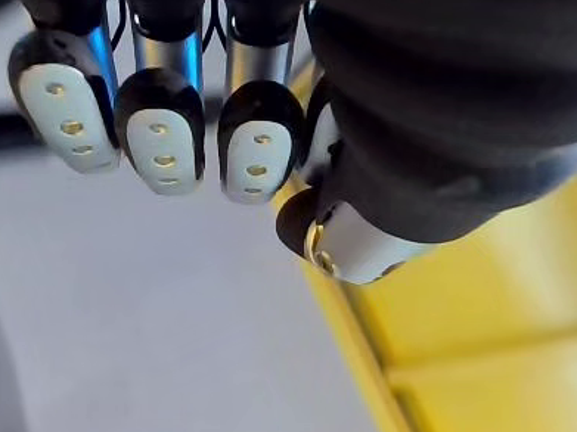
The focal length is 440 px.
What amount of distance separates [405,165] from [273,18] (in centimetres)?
4.1

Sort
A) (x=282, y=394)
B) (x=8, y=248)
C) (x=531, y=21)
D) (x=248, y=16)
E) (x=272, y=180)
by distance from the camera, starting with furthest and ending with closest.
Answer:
(x=282, y=394) → (x=8, y=248) → (x=272, y=180) → (x=248, y=16) → (x=531, y=21)

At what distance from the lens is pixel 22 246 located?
2.068ft

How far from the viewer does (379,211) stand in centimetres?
8.1

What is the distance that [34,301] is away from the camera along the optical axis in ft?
2.035

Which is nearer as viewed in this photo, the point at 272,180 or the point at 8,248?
the point at 272,180

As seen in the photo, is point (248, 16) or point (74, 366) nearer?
point (248, 16)

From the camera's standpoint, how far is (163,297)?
733 millimetres

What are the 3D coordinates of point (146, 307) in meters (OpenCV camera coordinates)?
(-0.230, 0.148, 0.712)

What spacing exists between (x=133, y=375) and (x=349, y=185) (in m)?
0.681

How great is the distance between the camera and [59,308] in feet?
2.087

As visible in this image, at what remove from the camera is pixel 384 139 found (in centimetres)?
7.0

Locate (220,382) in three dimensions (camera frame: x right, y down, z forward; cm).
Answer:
(-11.5, 28.0, 74.8)

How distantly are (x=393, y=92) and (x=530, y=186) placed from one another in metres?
0.024

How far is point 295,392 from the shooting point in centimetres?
83.4

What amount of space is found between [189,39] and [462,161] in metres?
0.080

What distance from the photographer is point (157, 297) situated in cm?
72.7

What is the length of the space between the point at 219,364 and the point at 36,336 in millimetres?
289

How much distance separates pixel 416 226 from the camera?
0.079m

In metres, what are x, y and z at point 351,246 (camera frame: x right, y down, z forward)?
(0.013, 0.006, 0.094)

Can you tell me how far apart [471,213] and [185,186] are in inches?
2.98

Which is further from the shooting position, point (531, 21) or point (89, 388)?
point (89, 388)

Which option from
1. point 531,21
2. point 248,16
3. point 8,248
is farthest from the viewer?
point 8,248
